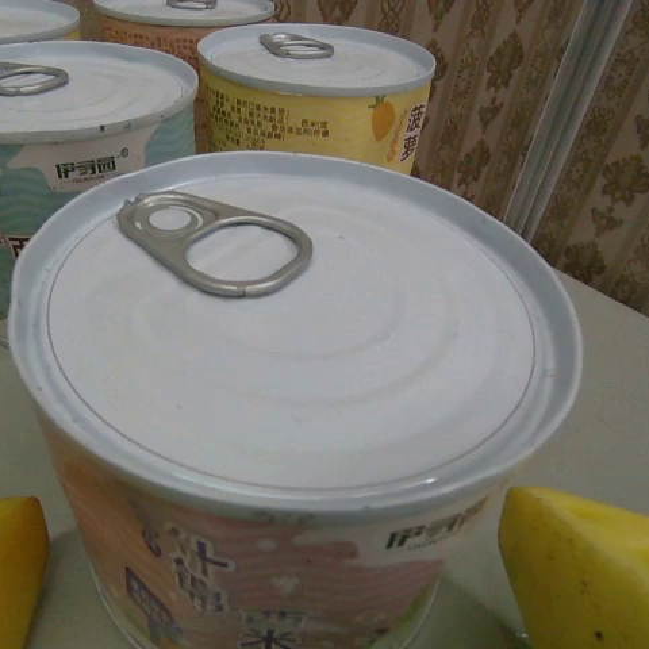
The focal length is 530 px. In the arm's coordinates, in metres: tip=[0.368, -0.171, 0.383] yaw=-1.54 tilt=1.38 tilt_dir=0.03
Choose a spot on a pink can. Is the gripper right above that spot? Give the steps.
Pink can: at (284, 406)
Where the gripper would land: (272, 518)
Offset right in the image ~ 0.000 m
Offset up in the image ~ -0.012 m (measured in the arm's xy plane; from this camera angle, the point appears above the landing spot)
Image right, in the arm's axes = (cos(yaw), sin(yaw)) = (cos(-1.54), sin(-1.54)) = (0.031, -1.000)
Image up, in the arm's axes = (-sin(yaw), cos(yaw)) = (1.000, 0.031)
Move = offset right * image right + offset up * image up = 0.000 * (0.031, -1.000) + (-0.012) * (1.000, 0.031) = (-0.012, 0.000) m
Target = tip + move = (0.368, -0.171) + (-0.012, 0.000) = (0.356, -0.171) m
Length of the move = sqrt((-0.012)**2 + 0.000**2) = 0.012 m
Lined up (within 0.02 m)? 0.012 < 0.02, so yes
